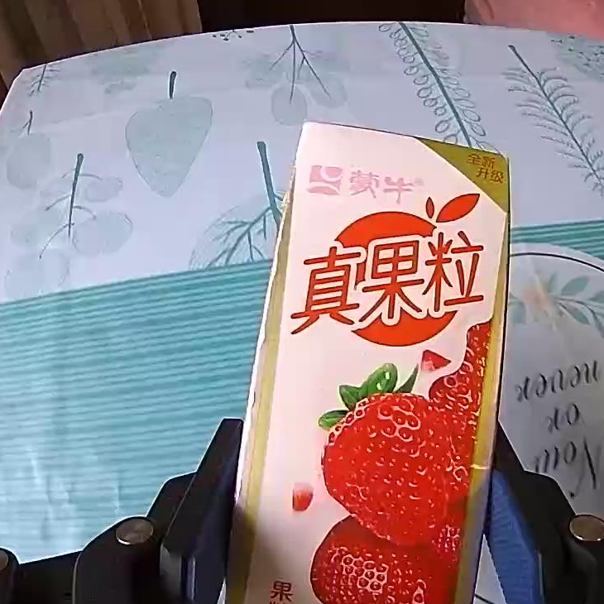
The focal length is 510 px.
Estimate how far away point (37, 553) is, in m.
0.18
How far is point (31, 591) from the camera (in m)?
0.06
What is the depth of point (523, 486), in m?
0.09
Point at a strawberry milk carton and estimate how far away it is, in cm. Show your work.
Pixel: (361, 493)
Opposite edges: (248, 415), (492, 446)
Span in pixels = sqrt((492 - 248)**2 + (446 - 415)**2) = 246 px
True span ~ 4.7 cm
Distance from the camera = focal length * true span / span in pixels = 510 * 4.7 / 246 = 9.7 cm
